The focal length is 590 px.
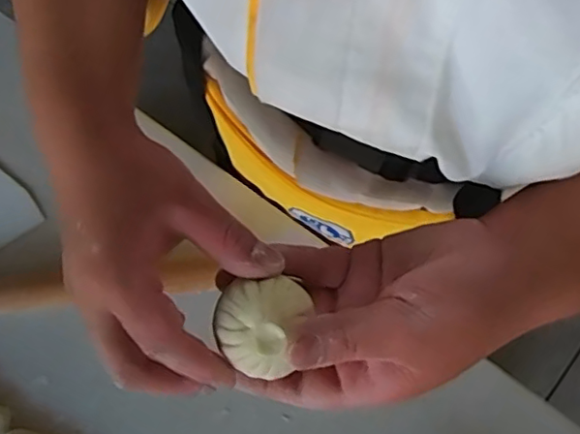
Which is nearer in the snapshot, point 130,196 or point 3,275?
point 130,196

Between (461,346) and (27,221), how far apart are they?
36.2cm

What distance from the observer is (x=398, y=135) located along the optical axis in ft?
0.817

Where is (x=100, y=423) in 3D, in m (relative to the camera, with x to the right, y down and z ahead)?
(-0.139, 0.152, 0.429)

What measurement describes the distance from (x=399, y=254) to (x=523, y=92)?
0.331 ft

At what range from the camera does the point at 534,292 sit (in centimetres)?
26.9

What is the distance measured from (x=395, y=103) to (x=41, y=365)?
347 millimetres

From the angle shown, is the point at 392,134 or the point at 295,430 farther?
the point at 295,430

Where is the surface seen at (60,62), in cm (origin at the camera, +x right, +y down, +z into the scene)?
(-11.4, -7.7, 29.2)

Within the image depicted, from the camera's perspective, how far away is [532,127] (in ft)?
0.775

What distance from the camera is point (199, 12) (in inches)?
9.27

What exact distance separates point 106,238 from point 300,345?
0.304ft

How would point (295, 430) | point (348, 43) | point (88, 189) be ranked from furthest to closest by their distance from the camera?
point (295, 430) > point (88, 189) > point (348, 43)

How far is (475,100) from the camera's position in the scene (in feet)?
0.799

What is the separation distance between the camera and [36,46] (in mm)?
297

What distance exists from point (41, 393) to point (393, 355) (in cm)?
31.0

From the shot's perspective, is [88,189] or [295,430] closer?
[88,189]

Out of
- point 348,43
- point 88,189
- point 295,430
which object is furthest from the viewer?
point 295,430

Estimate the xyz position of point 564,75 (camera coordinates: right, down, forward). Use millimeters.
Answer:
(95, -49, 206)

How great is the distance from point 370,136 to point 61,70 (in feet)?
0.513

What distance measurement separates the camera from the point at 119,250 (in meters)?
0.247

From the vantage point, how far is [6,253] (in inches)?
18.24

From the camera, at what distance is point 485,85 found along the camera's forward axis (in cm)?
23.5
